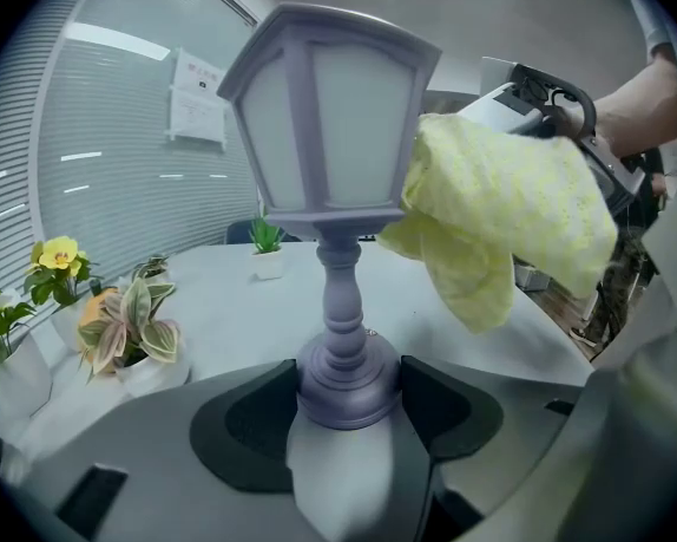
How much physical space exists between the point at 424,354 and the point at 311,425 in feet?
0.340

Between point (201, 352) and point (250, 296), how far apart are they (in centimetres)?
11.0

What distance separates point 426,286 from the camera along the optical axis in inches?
9.50

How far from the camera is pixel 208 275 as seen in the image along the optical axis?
0.333 meters

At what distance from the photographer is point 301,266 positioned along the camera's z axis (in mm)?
344

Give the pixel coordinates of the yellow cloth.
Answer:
[504, 215]

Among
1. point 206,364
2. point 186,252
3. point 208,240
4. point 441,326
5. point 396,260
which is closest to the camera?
point 206,364

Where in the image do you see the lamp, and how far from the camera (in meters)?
(328, 144), 0.042 meters

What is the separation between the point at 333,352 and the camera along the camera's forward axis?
7.4 centimetres

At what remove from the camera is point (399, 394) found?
89mm

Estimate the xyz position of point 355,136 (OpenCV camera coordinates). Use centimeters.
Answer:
(0.4, -3.7, 4.1)

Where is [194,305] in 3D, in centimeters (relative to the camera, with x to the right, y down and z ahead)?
(-21.7, 5.1, 22.6)

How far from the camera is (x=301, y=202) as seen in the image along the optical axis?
5.1 centimetres

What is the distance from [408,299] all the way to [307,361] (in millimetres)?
166

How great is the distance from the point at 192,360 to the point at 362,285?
22.3 centimetres

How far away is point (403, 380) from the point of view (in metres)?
0.083

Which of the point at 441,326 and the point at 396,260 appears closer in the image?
the point at 441,326

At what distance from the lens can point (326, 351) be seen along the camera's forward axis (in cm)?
7.9

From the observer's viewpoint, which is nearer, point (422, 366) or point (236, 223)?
point (422, 366)
